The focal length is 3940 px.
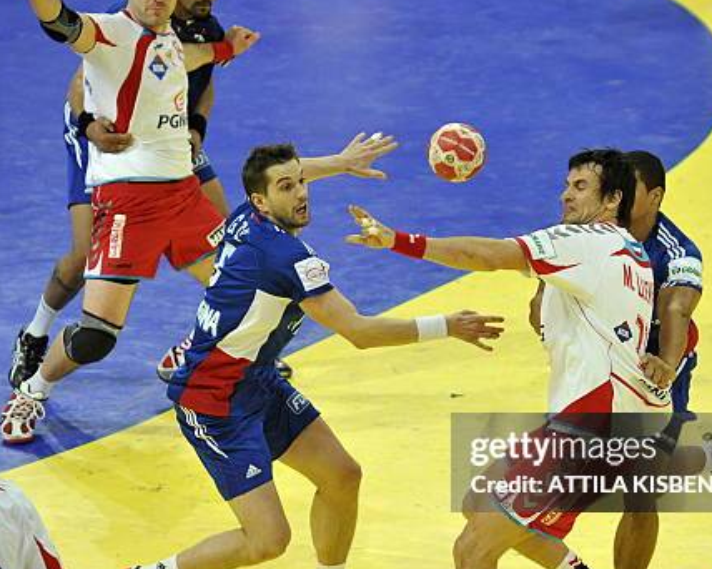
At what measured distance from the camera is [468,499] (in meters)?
17.6

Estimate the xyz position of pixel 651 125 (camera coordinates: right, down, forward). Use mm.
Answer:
(2338, -1258, 31217)

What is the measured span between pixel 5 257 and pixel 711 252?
4.92 meters

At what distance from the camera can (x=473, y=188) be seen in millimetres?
29634

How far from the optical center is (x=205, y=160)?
985 inches

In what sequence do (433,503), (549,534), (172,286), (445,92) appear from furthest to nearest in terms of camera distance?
1. (445,92)
2. (172,286)
3. (433,503)
4. (549,534)

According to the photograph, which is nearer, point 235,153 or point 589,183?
point 589,183

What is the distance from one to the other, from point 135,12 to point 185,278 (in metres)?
4.68

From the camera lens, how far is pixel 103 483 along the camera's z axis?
2222 cm

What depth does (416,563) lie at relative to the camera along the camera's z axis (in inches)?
806

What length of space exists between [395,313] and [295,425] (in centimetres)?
681

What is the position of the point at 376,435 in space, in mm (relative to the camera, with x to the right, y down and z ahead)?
(122, 883, 23101)

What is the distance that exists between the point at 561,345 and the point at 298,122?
14.2 m

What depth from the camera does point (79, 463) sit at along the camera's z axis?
22679 millimetres

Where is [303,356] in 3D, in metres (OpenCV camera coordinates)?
(-0.34, 0.46, 25.20)

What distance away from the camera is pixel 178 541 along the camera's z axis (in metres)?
20.9

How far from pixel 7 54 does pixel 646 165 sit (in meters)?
16.7

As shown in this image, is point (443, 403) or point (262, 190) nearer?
point (262, 190)

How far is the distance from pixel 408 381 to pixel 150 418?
5.82ft

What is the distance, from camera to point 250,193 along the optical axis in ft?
61.0

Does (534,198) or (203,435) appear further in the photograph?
(534,198)

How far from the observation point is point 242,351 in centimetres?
1856

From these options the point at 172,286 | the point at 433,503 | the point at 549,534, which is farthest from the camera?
the point at 172,286
